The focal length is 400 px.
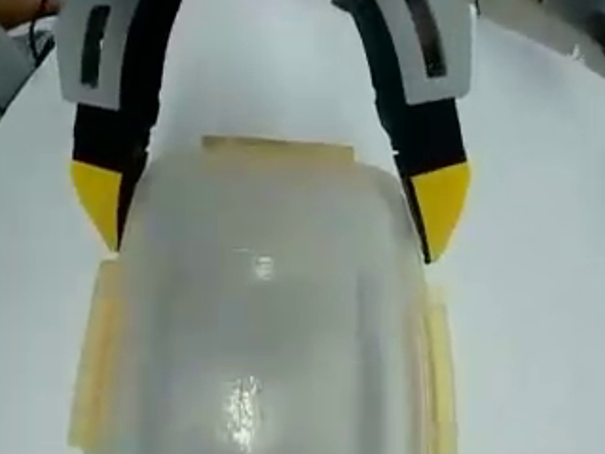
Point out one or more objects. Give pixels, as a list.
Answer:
- side latch [97,363]

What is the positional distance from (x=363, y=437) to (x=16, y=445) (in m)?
0.166

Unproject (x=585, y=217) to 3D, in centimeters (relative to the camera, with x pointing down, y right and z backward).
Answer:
(-2.1, 25.3, -29.3)

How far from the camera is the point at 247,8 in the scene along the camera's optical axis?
0.397 meters

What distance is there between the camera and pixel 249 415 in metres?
0.125

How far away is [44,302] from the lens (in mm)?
183

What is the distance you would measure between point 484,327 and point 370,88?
0.214 m

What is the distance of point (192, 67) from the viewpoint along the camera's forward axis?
1.034 feet

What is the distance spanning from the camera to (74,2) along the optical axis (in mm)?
94

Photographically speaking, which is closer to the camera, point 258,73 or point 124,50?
point 124,50

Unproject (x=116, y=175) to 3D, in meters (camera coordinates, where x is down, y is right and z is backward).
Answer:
(-0.020, -0.065, -0.130)

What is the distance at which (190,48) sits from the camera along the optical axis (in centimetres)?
33.4

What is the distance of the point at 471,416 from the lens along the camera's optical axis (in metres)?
0.183

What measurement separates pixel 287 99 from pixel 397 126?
200 millimetres

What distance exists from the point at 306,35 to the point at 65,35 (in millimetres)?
310

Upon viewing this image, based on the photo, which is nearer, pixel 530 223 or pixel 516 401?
pixel 516 401

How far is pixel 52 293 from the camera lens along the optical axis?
0.186 metres

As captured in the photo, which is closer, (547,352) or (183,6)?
(547,352)
